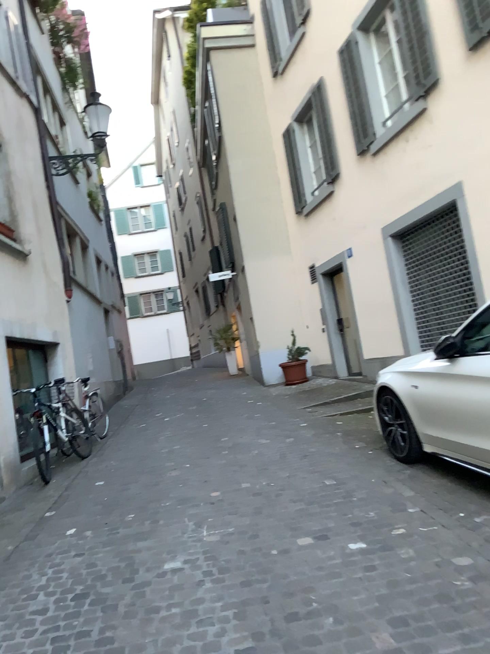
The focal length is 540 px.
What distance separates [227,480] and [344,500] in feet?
4.13

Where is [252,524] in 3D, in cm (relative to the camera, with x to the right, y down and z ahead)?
(6, 139, 368)

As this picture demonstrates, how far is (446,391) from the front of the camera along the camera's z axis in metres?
3.64

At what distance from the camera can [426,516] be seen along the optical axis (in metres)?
3.40

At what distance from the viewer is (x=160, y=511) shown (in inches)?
165

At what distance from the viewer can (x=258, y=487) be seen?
4445 mm

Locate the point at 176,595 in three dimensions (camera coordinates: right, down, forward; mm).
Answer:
(-355, 1440, 2830)

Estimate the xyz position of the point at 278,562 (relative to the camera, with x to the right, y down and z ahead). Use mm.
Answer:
(194, 1364, 3047)

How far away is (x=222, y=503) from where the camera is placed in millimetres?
4188

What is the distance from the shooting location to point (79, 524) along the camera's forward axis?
414cm

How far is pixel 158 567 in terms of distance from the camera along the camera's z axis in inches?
126

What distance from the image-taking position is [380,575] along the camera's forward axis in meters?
2.76

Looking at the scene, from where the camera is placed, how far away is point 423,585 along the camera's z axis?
2.61m

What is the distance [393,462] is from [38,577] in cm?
285
